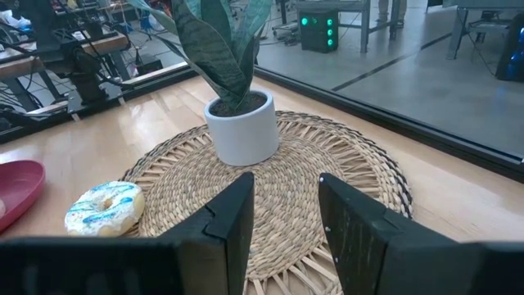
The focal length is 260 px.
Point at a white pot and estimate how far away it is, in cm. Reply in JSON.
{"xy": [244, 133], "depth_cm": 33.9}
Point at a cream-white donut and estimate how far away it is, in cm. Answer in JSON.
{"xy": [106, 211], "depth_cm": 29.1}
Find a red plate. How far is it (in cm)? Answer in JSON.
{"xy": [22, 173], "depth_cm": 44.2}
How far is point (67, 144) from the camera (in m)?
0.532
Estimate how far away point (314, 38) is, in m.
2.930
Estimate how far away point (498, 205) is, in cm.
25.7
